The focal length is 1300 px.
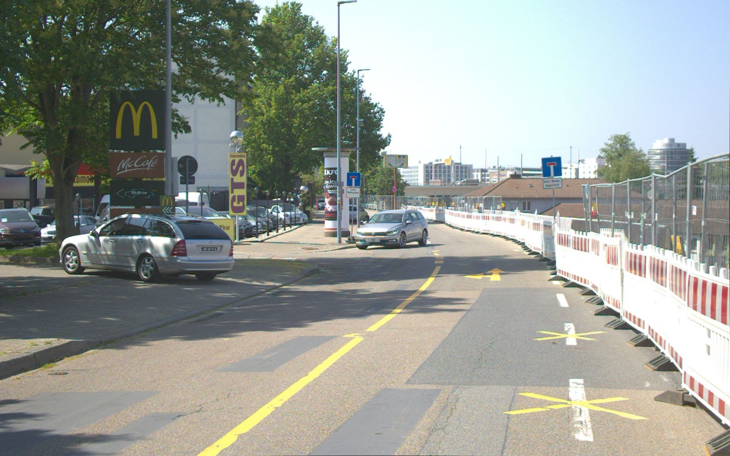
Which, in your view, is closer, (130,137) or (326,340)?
(326,340)

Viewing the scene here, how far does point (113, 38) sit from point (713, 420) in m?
26.4

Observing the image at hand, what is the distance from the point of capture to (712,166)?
13.1 meters

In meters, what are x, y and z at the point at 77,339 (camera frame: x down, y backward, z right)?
(1.35, -15.22, -3.33)

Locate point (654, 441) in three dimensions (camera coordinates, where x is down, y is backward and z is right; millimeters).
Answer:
(1441, -8656, 1943)

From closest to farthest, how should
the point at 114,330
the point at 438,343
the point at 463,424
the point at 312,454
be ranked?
1. the point at 312,454
2. the point at 463,424
3. the point at 438,343
4. the point at 114,330

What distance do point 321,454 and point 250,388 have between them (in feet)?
10.3

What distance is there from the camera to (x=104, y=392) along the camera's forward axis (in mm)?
11357

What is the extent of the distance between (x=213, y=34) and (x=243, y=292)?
37.9 ft

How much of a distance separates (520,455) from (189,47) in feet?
95.4

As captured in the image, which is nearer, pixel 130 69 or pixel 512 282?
pixel 512 282

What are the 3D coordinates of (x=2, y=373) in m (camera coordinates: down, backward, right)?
(1.40, -12.24, -3.39)

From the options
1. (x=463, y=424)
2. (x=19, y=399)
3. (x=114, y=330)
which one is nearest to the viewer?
(x=463, y=424)

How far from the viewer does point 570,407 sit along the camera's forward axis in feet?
32.9

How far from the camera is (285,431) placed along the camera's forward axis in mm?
9108

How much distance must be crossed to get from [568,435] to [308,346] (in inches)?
255

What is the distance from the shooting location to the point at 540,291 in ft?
79.6

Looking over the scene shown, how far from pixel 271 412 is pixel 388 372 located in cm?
239

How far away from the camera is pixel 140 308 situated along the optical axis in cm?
2028

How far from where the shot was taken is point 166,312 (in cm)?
1991

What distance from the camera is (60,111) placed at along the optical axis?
3500cm

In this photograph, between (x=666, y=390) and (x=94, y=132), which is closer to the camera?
(x=666, y=390)

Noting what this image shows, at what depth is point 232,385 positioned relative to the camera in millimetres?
11611
